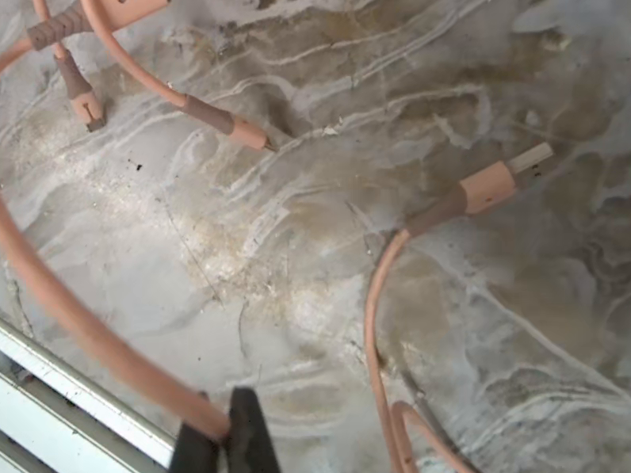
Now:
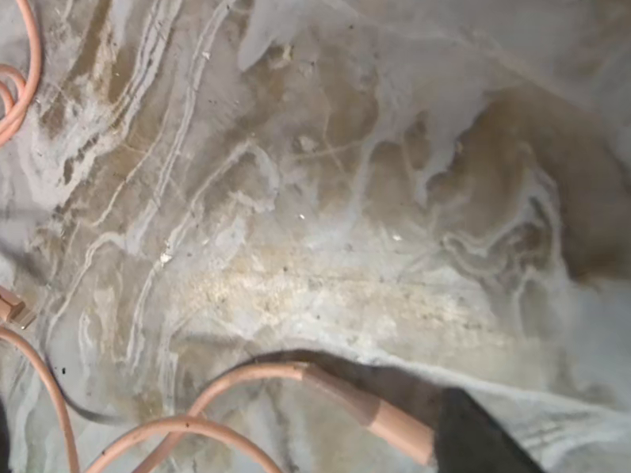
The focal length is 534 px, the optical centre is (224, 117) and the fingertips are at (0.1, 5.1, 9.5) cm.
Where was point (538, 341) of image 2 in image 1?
[612, 335]
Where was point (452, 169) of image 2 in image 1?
out of view
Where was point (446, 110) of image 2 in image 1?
out of view
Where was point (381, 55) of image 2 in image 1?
out of view
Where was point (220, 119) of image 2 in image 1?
[465, 55]
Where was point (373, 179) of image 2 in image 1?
[568, 174]
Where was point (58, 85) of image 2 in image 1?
out of view
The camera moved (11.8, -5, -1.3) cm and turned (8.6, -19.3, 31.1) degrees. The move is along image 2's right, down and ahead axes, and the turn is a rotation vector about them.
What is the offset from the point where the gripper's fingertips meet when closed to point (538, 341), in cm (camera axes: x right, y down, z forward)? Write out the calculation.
Match in image 1: (612, 335)
Lens distortion: small
With the camera's turn undone = (612, 335) rotated by (-8.6, 19.3, -31.1) degrees = (1165, 128)
Parallax in x = 1165 − 538 = 627 px
Pixels from centre = 1165 − 224 = 941 px
Depth = (focal length × move right − pixels from centre × move ahead) / parallax = (534 × 11.8 − 941 × (-1.3)) / 627 = (6301.2 − (-1223.3)) / 627 = 7524.5 / 627 = 12.0 cm
Right of the camera ≈ 7.1 cm
Down from the camera ≈ 4.7 cm
From the fingertips = (right, down, depth) − fingertips = (7.1, 4.7, 12.0) − (0.1, 5.1, 9.5) = (7.0, -0.4, 2.5) cm
Is that point where the fingertips would close? no
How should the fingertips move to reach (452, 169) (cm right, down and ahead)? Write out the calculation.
Match in image 1: out of view, so can't triangulate
Depth ≈ 12.9 cm
Right of the camera = (x − centre x) × depth / focal length = (452 − 224) × 12.9 / 534 = 5.5 cm
Down from the camera = (y − centre y) × depth / focal length = (169 − 117) × 12.9 / 534 = 1.3 cm
From the fingertips = (right, down, depth) − fingertips = (5.5, 1.3, 12.9) − (0.1, 5.1, 9.5) = (5.4, -3.8, 3.4) cm
Is that point where the fingertips would close? no
